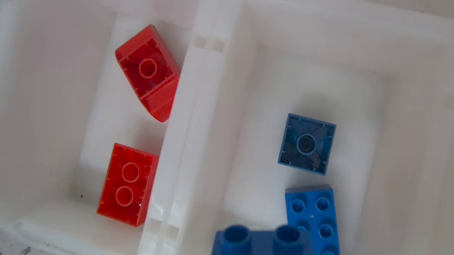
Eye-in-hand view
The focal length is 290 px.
- Give me the width of the square blue plastic brick at column 310, row 134, please. Answer in metres. Answer in JSON.
- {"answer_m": 0.031}
- Need depth of the square blue plastic brick at column 310, row 134 from the camera. Answer in metres. Answer in JSON.
- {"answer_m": 0.190}
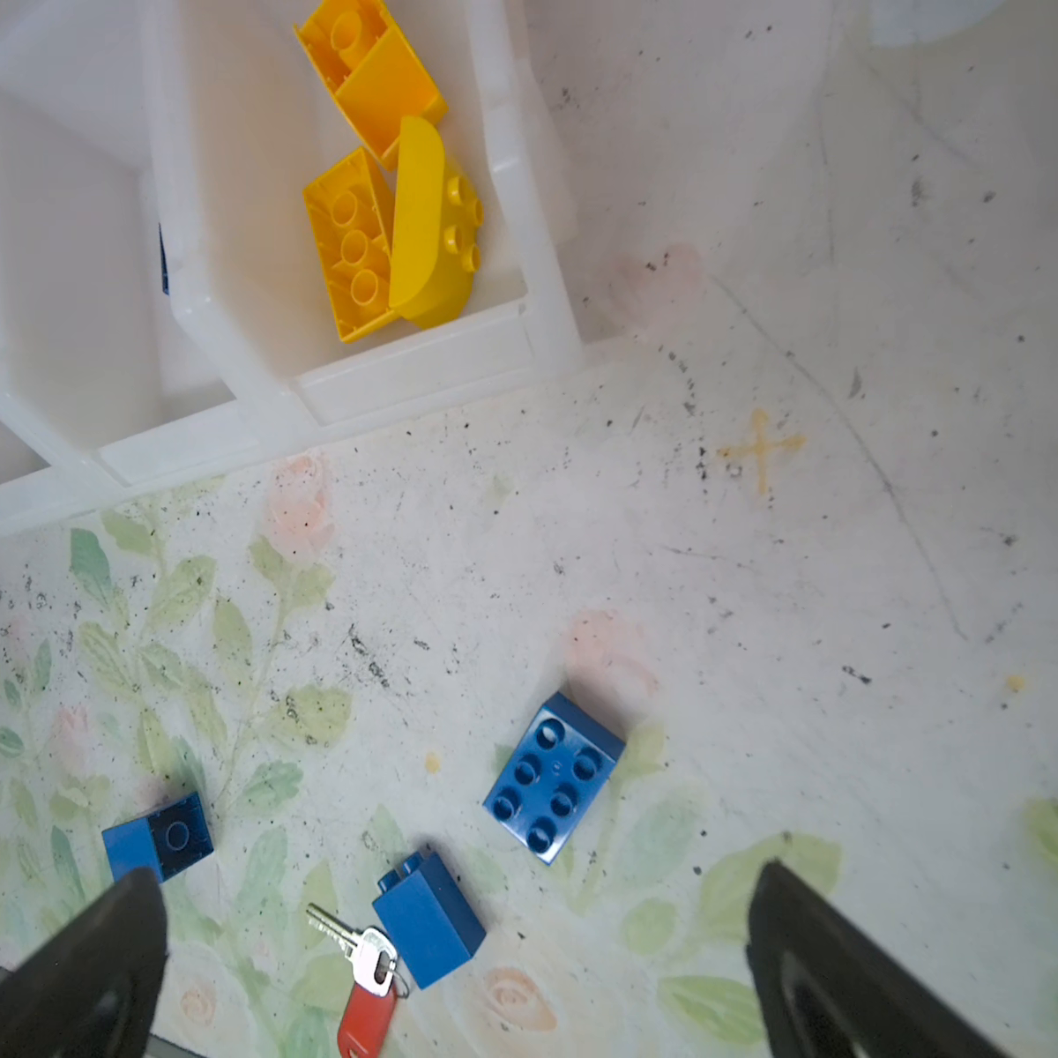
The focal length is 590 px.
- Need depth of the key tag from the camera. Answer in metres. Answer in JSON.
- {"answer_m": 0.273}
